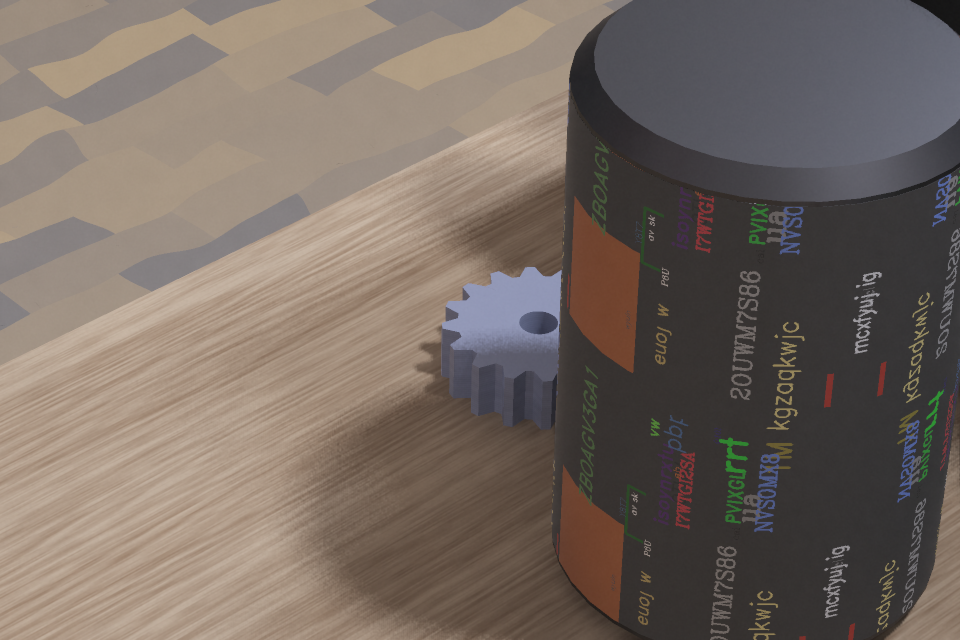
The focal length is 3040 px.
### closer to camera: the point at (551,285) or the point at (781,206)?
the point at (781,206)

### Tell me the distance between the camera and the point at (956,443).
61.8 cm

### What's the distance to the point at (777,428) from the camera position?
52.6 cm

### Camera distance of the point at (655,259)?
51.4 cm

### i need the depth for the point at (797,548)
54.2 cm

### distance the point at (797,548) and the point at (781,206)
7.4 cm

